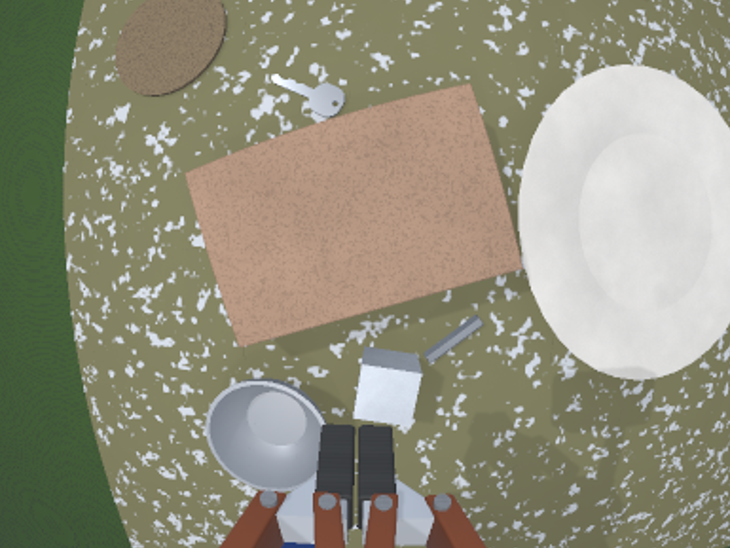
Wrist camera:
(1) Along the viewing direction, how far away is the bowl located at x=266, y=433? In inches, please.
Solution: 11.0 in
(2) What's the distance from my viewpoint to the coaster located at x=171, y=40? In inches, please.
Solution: 9.7 in
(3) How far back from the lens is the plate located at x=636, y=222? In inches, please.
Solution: 9.8 in
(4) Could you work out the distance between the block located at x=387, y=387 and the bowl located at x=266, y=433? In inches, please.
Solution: 4.2 in
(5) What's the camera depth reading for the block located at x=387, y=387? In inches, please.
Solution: 9.3 in
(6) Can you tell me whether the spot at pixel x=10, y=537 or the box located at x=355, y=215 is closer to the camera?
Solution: the box located at x=355, y=215
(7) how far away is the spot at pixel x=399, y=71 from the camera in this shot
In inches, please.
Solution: 9.8 in
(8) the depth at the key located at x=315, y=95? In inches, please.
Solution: 9.8 in
